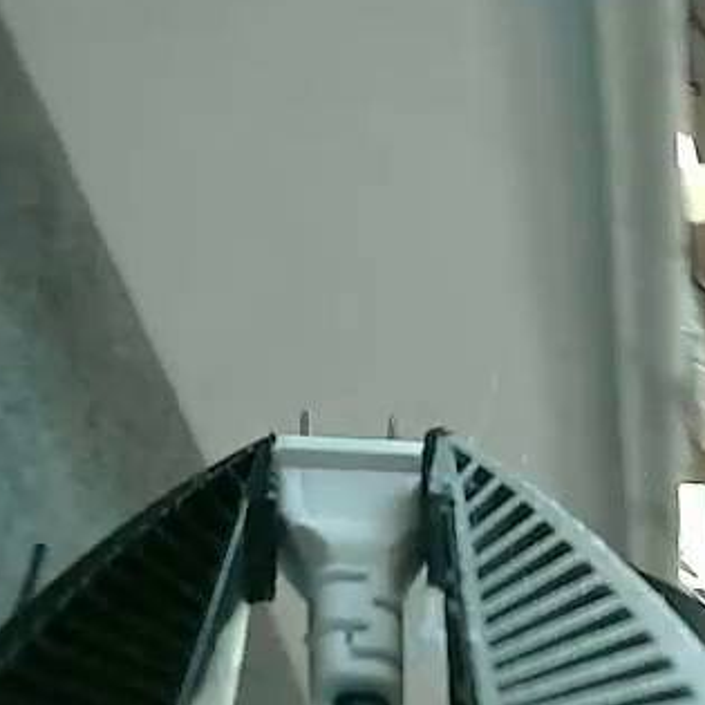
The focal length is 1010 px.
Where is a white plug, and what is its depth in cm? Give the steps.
Location: (345, 486)
Opposite edges: (289, 574), (415, 574)
Size in the image = 415 − 289 = 126 px
Real size ≈ 1.6 cm
Distance = focal length × real size / size in the image = 1010 × 1.6 / 126 = 12.8 cm
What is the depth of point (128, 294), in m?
0.494
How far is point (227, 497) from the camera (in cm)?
12.1
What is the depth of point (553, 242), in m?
0.477
